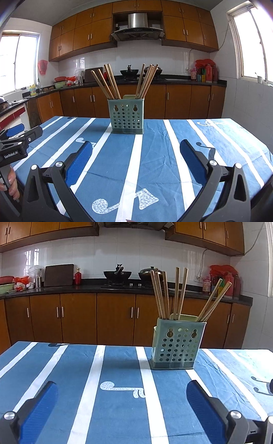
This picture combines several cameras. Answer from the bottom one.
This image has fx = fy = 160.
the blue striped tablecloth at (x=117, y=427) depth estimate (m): 0.23
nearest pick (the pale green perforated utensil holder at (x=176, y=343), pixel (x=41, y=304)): pale green perforated utensil holder at (x=176, y=343)
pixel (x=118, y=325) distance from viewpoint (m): 1.57
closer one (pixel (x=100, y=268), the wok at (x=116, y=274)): wok at (x=116, y=274)
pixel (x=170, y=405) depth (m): 0.29
